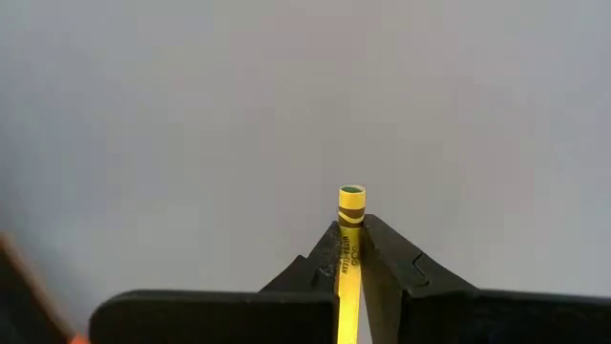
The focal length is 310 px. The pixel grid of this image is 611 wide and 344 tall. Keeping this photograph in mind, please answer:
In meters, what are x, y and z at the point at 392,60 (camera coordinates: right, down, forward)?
(0.036, -0.049, 0.133)

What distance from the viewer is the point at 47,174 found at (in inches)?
5.50

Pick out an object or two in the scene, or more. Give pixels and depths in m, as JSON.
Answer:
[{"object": "yellow crayon", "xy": [350, 206], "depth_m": 0.096}]

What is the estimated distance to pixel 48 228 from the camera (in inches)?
5.61

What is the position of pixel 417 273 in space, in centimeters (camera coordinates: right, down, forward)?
(2.3, 2.0, 6.4)

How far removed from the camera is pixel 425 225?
14.1 cm

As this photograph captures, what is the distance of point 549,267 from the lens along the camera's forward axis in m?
0.142

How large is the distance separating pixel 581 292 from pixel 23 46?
276mm

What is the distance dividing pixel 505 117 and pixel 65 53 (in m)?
0.195

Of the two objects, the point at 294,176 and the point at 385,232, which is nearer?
the point at 385,232

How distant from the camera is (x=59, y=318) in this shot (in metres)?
0.147

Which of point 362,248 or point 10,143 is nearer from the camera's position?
point 362,248

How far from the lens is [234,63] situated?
13.4 cm

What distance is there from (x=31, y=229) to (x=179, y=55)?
10.7 cm

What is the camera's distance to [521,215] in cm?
14.0

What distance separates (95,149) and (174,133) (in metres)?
0.037

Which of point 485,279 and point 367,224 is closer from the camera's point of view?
point 367,224

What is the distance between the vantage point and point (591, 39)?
0.131 m
